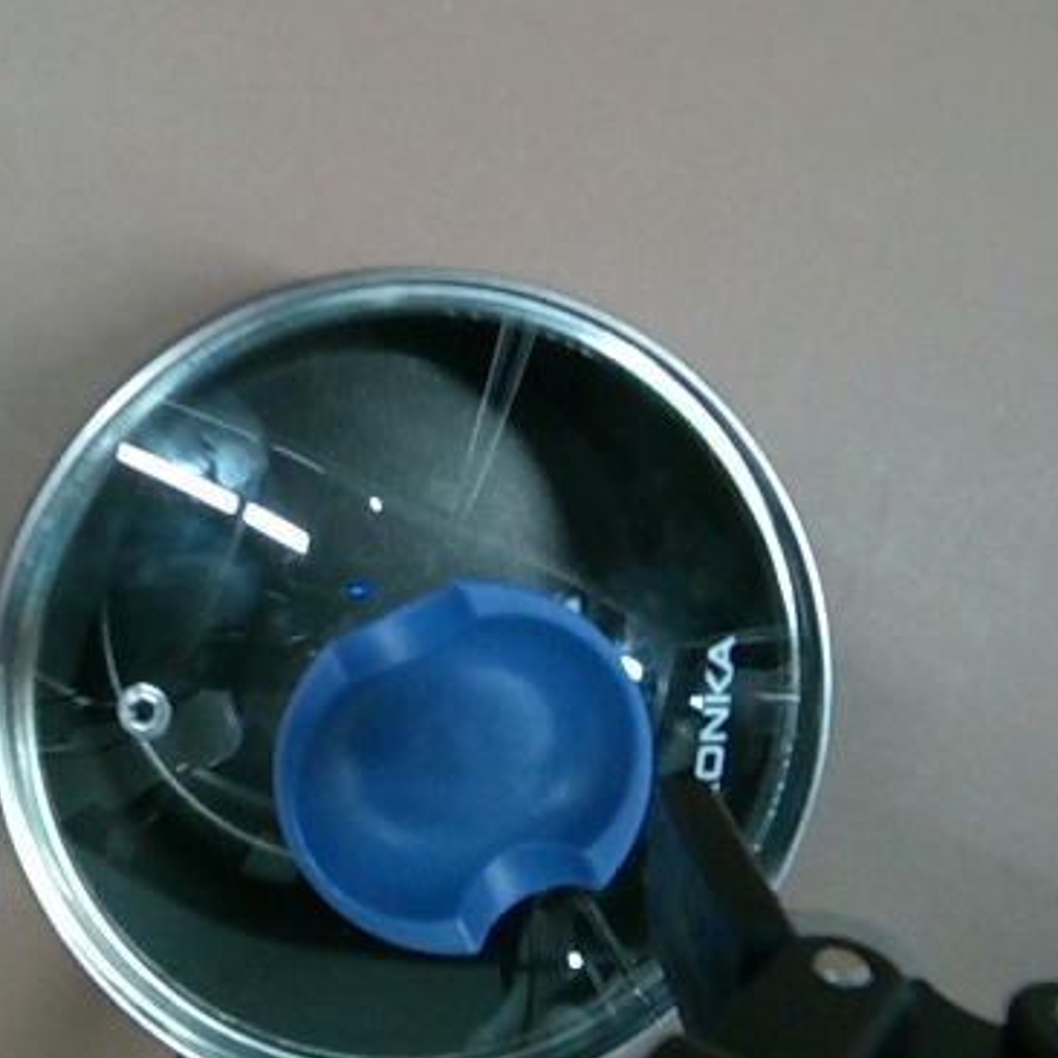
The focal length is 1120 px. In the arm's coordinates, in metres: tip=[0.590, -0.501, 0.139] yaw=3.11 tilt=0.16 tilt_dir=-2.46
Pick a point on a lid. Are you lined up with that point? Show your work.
Lid: at (357, 446)
Spot straight below the gripper: (319, 812)
Offset right in the picture ≈ 0.017 m
Offset up in the picture ≈ 0.057 m
Picture right, in the arm's axes = (cos(yaw), sin(yaw)) = (cos(3.11), sin(3.11)) = (-1.000, 0.032)
Picture up, in the arm's axes = (-sin(yaw), cos(yaw)) = (-0.032, -1.000)
Move = offset right × picture right + offset up × picture up = 0.017 × (-1.000, 0.032) + 0.057 × (-0.032, -1.000) = (-0.019, -0.056) m
Target = tip + move = (0.590, -0.501) + (-0.019, -0.056) = (0.571, -0.557) m
Distance to move = √((-0.019)² + (-0.056)²) = 0.059 m
Lined up (within 0.02 m)? 0.059 ≥ 0.02, so no
